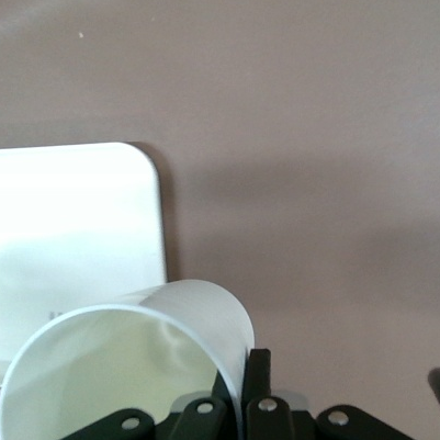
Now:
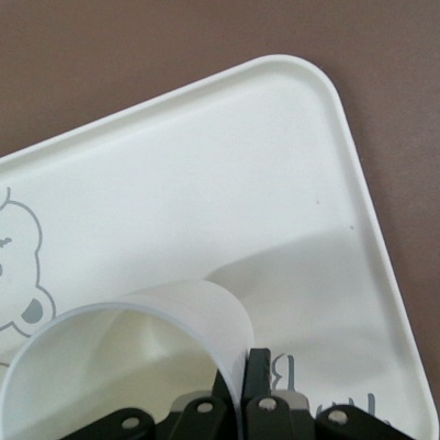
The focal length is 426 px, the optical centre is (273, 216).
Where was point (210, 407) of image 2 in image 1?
on the gripper
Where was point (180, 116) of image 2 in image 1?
[71, 157]
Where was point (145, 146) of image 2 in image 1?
[48, 169]
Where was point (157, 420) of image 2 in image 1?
moved
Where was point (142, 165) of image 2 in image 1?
[44, 179]
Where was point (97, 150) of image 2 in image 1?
[19, 161]
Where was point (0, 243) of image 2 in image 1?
out of view
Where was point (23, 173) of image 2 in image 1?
out of view
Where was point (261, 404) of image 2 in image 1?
on the gripper
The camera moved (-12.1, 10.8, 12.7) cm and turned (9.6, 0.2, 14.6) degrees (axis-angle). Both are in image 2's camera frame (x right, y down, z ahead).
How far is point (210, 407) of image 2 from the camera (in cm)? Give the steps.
Same point in image 1: it moves with the camera, so can't triangulate
Estimated depth ≈ 11.7 cm
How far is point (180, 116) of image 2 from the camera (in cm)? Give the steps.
Same point in image 1: (71, 157)
Lens distortion: small
With the camera's turn undone = (71, 157) rotated by (-9.6, -0.2, -14.6) degrees = (70, 281)
Parallax in y = 281 − 116 = 165 px
Pixels from centre = 281 − 216 = 65 px
Depth = (focal length × move down − pixels from centre × move ahead) / parallax = (426 × 10.8 − 65 × 12.7) / 165 = (4600.8 − 825.5) / 165 = 3775.3 / 165 = 22.9 cm
